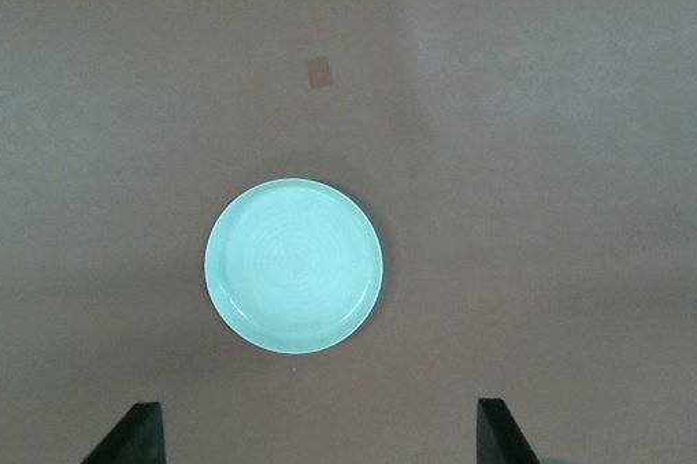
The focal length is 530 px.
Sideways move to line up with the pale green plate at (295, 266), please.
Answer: Around 5.5 centimeters to the left.
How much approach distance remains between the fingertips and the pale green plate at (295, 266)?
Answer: That'd be 39.9 centimeters.
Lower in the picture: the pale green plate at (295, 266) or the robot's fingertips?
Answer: In the picture, the robot's fingertips appear lower than the pale green plate at (295, 266).
